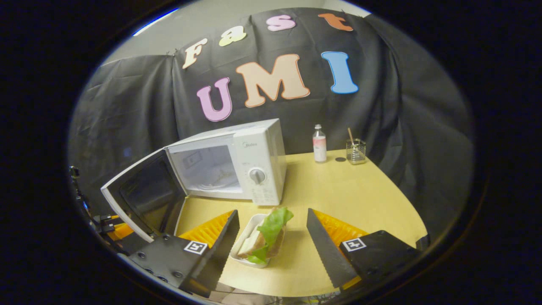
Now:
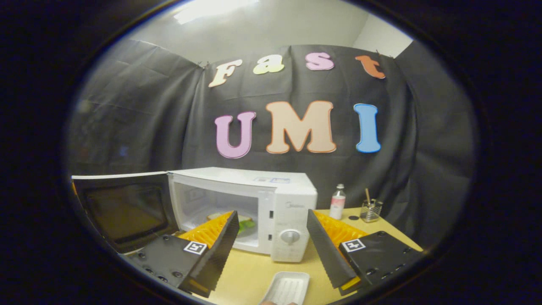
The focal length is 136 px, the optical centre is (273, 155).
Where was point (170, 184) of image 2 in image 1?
[169, 157]
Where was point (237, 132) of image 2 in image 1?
[218, 97]
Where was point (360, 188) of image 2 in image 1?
[343, 129]
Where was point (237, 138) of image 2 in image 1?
[219, 102]
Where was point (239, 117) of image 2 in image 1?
[215, 85]
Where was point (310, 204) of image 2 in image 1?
[262, 141]
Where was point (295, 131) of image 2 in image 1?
[267, 84]
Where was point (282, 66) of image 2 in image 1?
[244, 34]
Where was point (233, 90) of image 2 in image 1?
[205, 65]
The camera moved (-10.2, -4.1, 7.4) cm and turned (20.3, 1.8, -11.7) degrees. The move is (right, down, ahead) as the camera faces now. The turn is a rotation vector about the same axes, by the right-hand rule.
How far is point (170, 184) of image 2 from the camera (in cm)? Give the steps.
In image 1: (169, 157)
Lens distortion: too large to triangulate
Depth by eye ~ 30.5 cm
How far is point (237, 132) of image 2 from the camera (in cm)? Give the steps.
In image 1: (218, 97)
Lens distortion: too large to triangulate
Depth by eye ~ 75.8 cm
